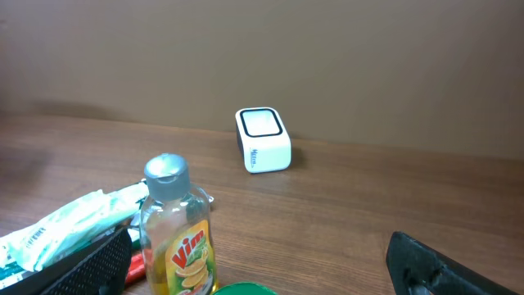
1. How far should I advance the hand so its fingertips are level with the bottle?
Close to 8.3 cm.
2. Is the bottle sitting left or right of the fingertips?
Looks like left.
